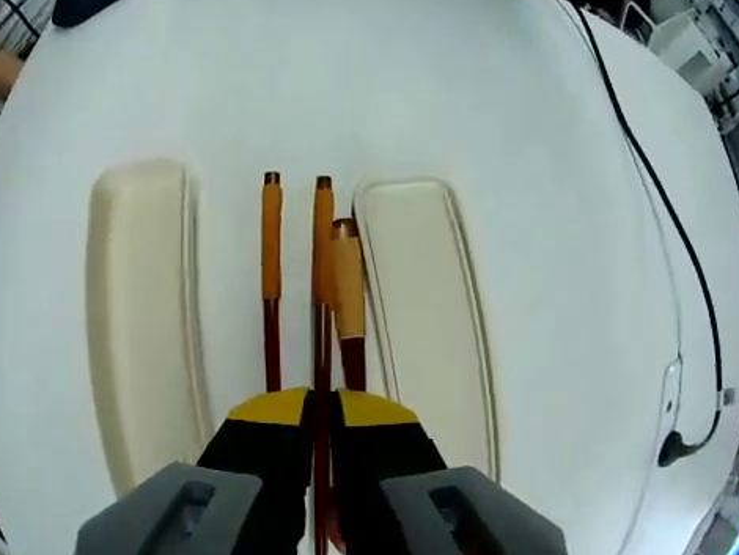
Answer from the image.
1. How far away does the cutlery case at pixel column 140, row 319 sit from the point where this was shot? Round it. Don't use digits.
Five inches
2. how far point column 463, row 246 from the cutlery case at pixel column 140, row 319
Round it. Don't use digits.
Six inches
3. Range to point column 555, row 312? Round it. Don't use digits.
Seven inches
4. depth of point column 463, row 246
Round it. Don't use digits.
Seven inches
5. i need the depth for the chopstick at pixel column 323, row 319
Round it. Don't use digits.
Six inches
6. Estimate how far from the lens point column 148, row 216 is. Round it. Don't use digits.
Five inches
